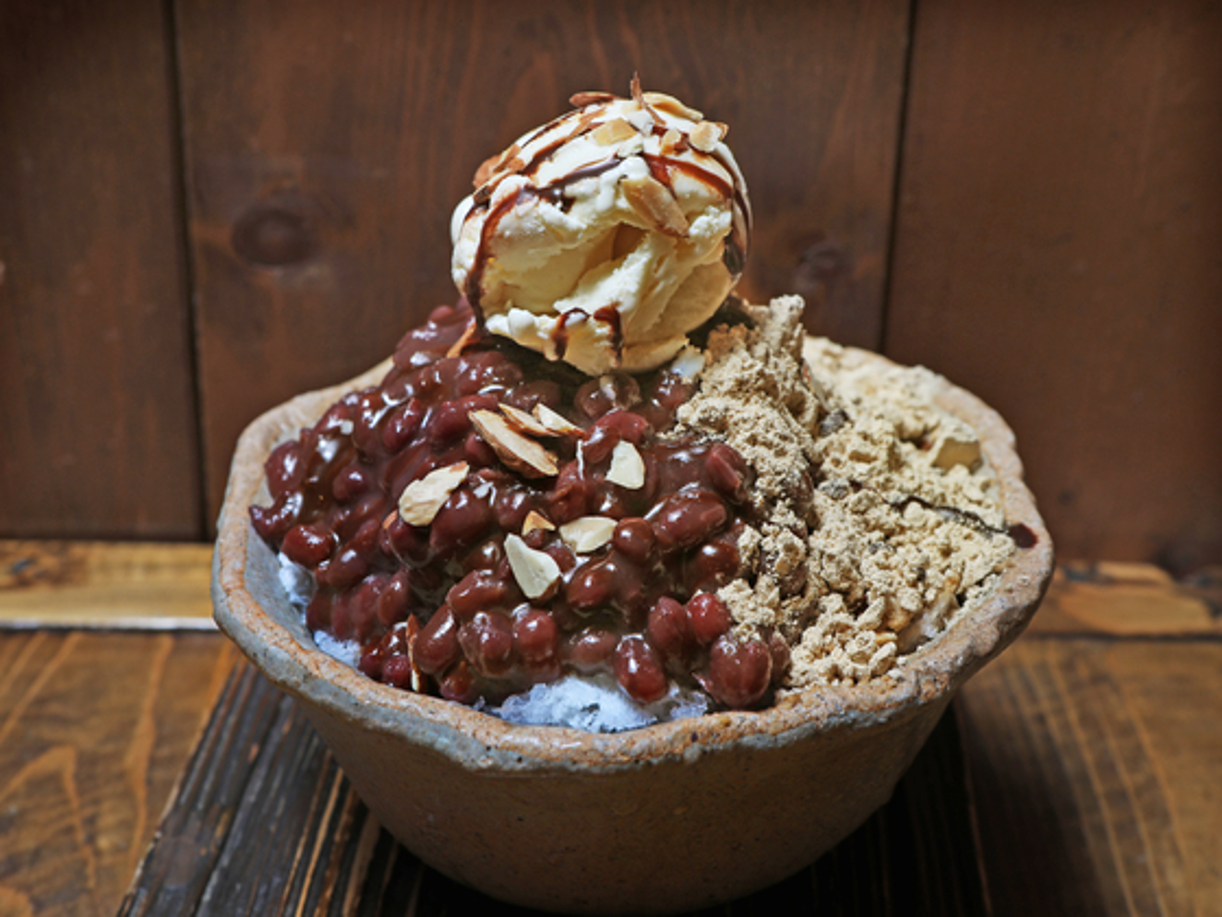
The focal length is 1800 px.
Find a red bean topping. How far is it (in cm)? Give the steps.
Location: (496, 505)
Edge pixels: (269, 470), (784, 645)
Apparent span = √((784 − 269)² + (645 − 470)²) = 544 px
Real span ≈ 10.7 cm
Distance = focal length × real span ÷ apparent span = 1800 × 10.7 ÷ 544 = 35.4 cm
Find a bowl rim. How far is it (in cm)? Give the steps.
Location: (657, 739)
Edge pixels: (232, 634), (1024, 627)
Apparent span = √((1024 − 232)² + (634 − 627)²) = 792 px
Real span ≈ 15.2 cm
Distance = focal length × real span ÷ apparent span = 1800 × 15.2 ÷ 792 = 34.5 cm
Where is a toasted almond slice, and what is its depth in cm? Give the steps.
Location: (513, 446)
Edge pixels: (468, 413), (553, 474)
Apparent span = √((553 − 468)² + (474 − 413)²) = 105 px
Real span ≈ 2.1 cm
Distance = focal length × real span ÷ apparent span = 1800 × 2.1 ÷ 105 = 36.0 cm
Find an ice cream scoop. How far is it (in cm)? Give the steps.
Location: (605, 232)
Edge pixels: (474, 306), (734, 160)
Apparent span = √((734 − 474)² + (306 − 160)²) = 298 px
Real span ≈ 6.1 cm
Distance = focal length × real span ÷ apparent span = 1800 × 6.1 ÷ 298 = 36.8 cm
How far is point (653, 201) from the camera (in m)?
0.357
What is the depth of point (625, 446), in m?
0.355
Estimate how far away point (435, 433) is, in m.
0.365
